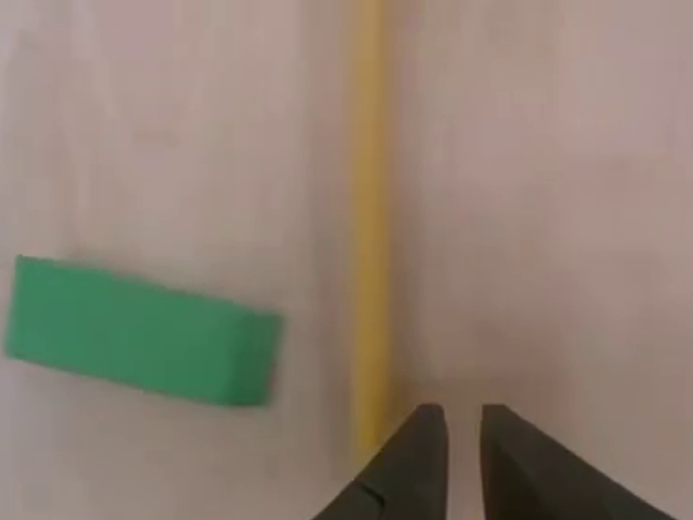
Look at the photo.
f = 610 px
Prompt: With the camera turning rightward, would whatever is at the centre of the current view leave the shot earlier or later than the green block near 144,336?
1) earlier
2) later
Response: 2

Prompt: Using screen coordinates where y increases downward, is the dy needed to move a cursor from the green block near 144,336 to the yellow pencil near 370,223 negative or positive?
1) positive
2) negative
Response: 2

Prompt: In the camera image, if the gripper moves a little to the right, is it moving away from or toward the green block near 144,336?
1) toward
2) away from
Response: 2

